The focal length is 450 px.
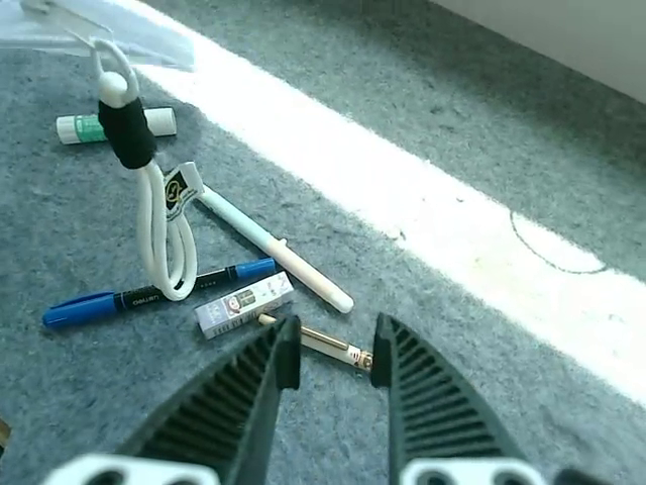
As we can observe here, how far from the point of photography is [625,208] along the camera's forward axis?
36.0cm

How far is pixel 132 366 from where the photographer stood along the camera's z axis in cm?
27.1

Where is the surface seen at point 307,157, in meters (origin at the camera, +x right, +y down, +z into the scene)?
(-0.021, -0.067, 0.357)

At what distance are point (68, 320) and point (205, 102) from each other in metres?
0.198

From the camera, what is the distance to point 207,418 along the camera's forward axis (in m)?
0.088

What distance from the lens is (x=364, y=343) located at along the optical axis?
29.0 cm

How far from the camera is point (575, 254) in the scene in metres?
0.336

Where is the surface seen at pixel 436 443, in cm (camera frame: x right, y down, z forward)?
(1.8, 3.6, 8.2)

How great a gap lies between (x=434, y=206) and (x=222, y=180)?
161 millimetres

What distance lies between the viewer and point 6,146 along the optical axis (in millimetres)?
333

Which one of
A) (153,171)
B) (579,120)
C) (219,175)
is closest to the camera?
(153,171)

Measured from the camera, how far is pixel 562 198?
360mm

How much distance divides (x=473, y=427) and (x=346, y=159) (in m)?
0.291

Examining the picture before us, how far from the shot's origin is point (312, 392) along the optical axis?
0.272m

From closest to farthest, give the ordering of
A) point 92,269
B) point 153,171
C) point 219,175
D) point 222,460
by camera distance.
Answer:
1. point 222,460
2. point 153,171
3. point 92,269
4. point 219,175

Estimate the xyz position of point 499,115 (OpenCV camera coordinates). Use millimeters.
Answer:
(144, -111, 397)

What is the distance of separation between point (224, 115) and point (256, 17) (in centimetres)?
12.8

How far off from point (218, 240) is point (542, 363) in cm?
23.0

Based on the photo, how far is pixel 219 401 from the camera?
0.093 metres

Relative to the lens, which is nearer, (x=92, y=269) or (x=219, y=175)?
(x=92, y=269)

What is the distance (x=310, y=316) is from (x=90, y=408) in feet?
0.444

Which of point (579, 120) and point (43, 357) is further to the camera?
point (579, 120)
